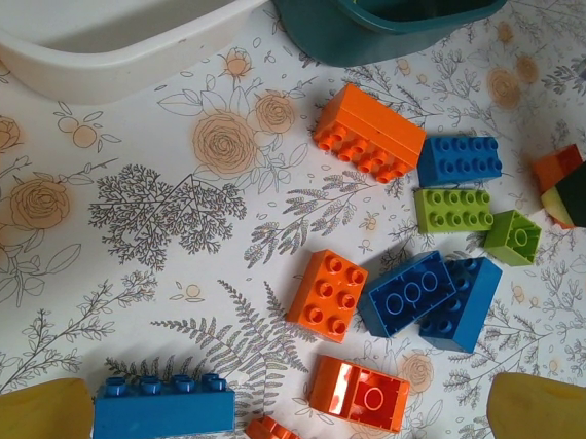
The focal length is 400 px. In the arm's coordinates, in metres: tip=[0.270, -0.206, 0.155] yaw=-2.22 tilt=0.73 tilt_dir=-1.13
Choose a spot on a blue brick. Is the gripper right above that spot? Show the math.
Blue brick: pixel (460, 160)
Where the gripper would land: (193, 352)
Gap right in the picture ≈ 0.184 m
Gap up in the picture ≈ 0.128 m
Picture right, in the arm's axes = (cos(yaw), sin(yaw)) = (cos(-2.22), sin(-2.22)) = (-0.605, -0.797)
Picture up, in the arm's axes = (-sin(yaw), cos(yaw)) = (0.797, -0.605)
Move = gap right · picture right + gap up · picture up = 0.184 · (-0.605, -0.797) + 0.128 · (0.797, -0.605) = (-0.009, -0.224) m
Goal = tip + move = (0.270, -0.206) + (-0.009, -0.224) = (0.261, -0.430) m
Length of the move = √((-0.009)² + (-0.224)²) = 0.224 m
Lined up (within 0.02 m)? 0.224 ≥ 0.02, so no
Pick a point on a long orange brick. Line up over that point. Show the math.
Long orange brick: pixel (368, 133)
Where the gripper would land: (193, 352)
Gap right in the picture ≈ 0.098 m
Gap up in the picture ≈ 0.130 m
Picture right, in the arm's axes = (cos(yaw), sin(yaw)) = (cos(-2.22), sin(-2.22)) = (-0.605, -0.797)
Picture up, in the arm's axes = (-sin(yaw), cos(yaw)) = (0.797, -0.605)
Move = gap right · picture right + gap up · picture up = 0.098 · (-0.605, -0.797) + 0.130 · (0.797, -0.605) = (0.044, -0.157) m
Goal = tip + move = (0.270, -0.206) + (0.044, -0.157) = (0.314, -0.363) m
Length of the move = √(0.044² + (-0.157)²) = 0.163 m
Lined up already (within 0.02 m)? 0.163 ≥ 0.02, so no
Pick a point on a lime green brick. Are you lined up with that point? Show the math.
Lime green brick: pixel (453, 210)
Where the gripper would land: (193, 352)
Gap right in the picture ≈ 0.186 m
Gap up in the picture ≈ 0.095 m
Picture right, in the arm's axes = (cos(yaw), sin(yaw)) = (cos(-2.22), sin(-2.22)) = (-0.605, -0.797)
Picture up, in the arm's axes = (-sin(yaw), cos(yaw)) = (0.797, -0.605)
Move = gap right · picture right + gap up · picture up = 0.186 · (-0.605, -0.797) + 0.095 · (0.797, -0.605) = (-0.037, -0.206) m
Goal = tip + move = (0.270, -0.206) + (-0.037, -0.206) = (0.233, -0.412) m
Length of the move = √((-0.037)² + (-0.206)²) = 0.209 m
Lined up (within 0.02 m)? 0.209 ≥ 0.02, so no
